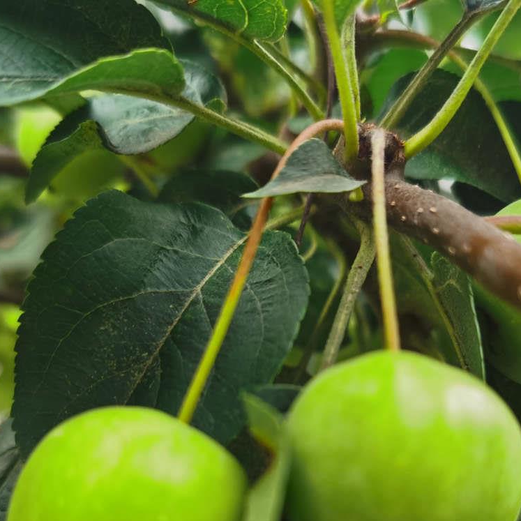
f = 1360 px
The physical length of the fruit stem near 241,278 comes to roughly 1.4 inches.
